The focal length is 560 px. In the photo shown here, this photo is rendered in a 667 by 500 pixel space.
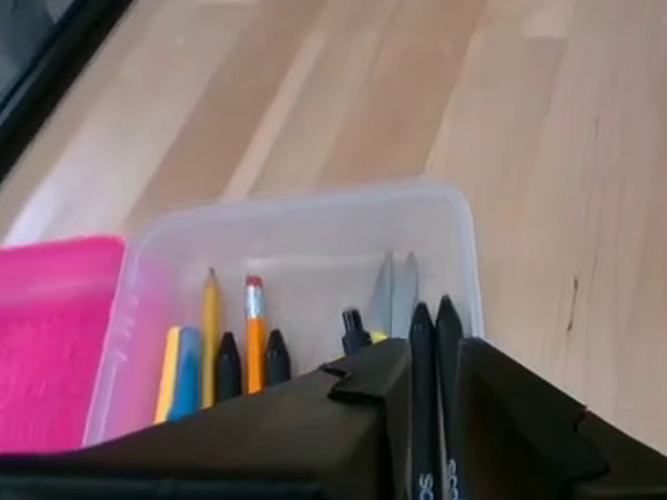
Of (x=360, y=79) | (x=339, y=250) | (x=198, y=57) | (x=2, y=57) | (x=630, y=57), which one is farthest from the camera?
(x=2, y=57)

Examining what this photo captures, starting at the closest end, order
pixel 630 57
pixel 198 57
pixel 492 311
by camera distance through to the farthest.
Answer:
pixel 492 311, pixel 630 57, pixel 198 57

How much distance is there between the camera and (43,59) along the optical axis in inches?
13.97

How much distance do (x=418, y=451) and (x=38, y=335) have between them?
18.2 centimetres

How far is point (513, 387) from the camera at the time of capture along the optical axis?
8.0 cm

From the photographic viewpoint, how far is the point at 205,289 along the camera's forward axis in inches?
9.42

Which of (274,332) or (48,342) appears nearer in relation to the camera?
(274,332)

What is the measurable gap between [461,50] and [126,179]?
18.7cm

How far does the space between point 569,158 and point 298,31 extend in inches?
6.93

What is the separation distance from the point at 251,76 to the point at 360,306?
16.3cm

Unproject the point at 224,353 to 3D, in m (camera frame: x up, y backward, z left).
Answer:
(-0.040, -0.217, 0.042)

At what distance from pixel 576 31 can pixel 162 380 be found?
249 mm

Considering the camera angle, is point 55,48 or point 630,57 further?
point 55,48

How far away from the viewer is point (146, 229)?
8.85 inches

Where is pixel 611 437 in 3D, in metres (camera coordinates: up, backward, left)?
(-0.023, -0.065, -0.034)

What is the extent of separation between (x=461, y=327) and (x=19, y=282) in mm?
204

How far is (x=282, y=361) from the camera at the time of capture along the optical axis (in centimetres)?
21.0

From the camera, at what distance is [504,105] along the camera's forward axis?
258 millimetres

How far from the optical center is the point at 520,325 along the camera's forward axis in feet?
0.664

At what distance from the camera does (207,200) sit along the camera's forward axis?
27.8cm

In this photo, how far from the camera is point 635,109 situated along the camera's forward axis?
23.7cm

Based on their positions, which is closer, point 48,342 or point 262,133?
point 48,342

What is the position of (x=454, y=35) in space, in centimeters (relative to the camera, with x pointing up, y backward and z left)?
(11.2, -29.1, -6.4)
